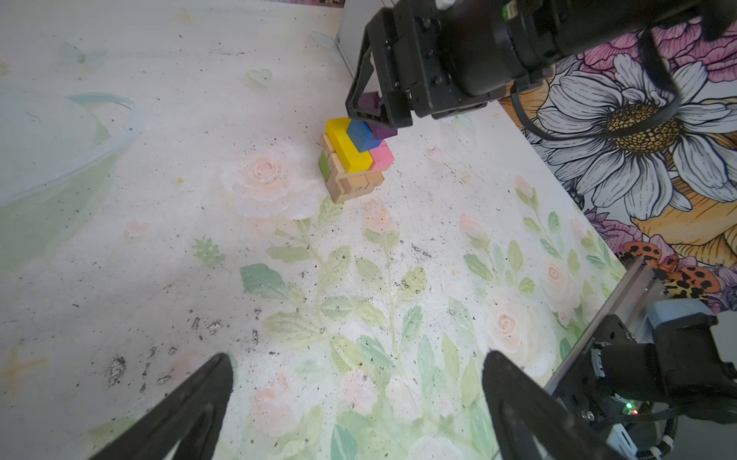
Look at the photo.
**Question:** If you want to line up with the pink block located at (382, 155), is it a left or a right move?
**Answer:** Right.

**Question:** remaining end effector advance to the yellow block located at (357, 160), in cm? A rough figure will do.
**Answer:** 22 centimeters.

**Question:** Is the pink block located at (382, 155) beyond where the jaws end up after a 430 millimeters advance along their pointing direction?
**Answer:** No.

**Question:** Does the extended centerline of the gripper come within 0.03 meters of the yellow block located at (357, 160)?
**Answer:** Yes.

